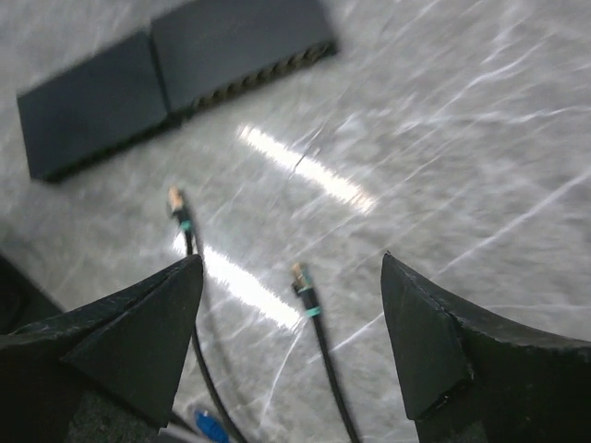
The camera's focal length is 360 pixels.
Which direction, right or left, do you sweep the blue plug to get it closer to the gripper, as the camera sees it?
right
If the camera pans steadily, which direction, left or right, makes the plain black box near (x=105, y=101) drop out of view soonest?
right
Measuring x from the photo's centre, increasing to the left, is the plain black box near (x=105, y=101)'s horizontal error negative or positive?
positive
